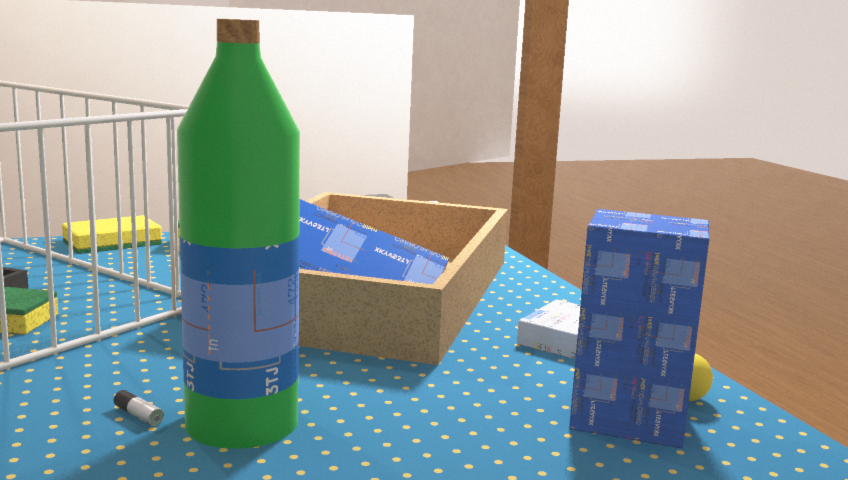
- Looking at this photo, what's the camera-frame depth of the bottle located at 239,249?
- 61.5cm.
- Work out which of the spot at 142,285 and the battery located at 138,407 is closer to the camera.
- The battery located at 138,407.
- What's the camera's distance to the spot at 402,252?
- 91.6cm.
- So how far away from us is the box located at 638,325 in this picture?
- 67.1cm.
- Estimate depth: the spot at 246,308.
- 62.7cm.
